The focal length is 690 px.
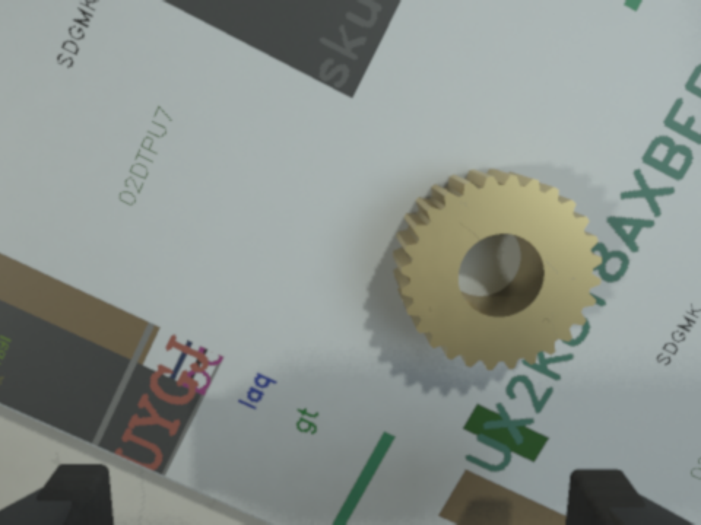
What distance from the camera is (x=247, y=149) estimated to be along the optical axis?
122 millimetres

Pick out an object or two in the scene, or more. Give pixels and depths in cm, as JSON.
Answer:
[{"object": "gear", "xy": [532, 290], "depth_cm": 11.8}, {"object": "book", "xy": [266, 206], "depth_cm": 12.4}]

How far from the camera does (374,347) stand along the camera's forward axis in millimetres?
131

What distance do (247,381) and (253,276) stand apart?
21 millimetres

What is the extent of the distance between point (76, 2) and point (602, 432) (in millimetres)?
124

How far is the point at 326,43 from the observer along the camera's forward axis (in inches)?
4.67

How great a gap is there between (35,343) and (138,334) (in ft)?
0.063

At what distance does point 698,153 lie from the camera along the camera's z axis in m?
0.126

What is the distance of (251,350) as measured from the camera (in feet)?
0.426

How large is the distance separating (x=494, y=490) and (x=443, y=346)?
0.123ft

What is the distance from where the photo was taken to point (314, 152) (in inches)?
4.82

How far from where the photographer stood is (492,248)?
0.128 m

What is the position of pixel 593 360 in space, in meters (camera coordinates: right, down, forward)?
(0.046, 0.019, 0.133)

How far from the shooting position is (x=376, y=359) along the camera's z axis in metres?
0.131

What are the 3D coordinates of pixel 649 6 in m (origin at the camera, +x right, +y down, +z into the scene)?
(0.051, -0.043, 0.120)
